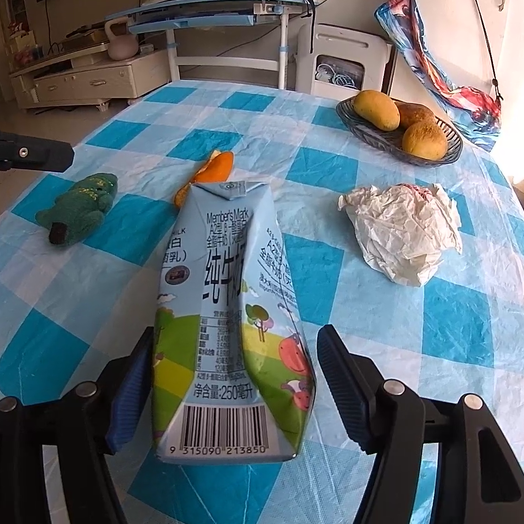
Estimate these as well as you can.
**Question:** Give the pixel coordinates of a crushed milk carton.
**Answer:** column 230, row 321

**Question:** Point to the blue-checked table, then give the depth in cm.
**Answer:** column 334, row 170, 23 cm

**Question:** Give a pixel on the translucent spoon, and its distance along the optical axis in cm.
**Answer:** I can't spot any translucent spoon.

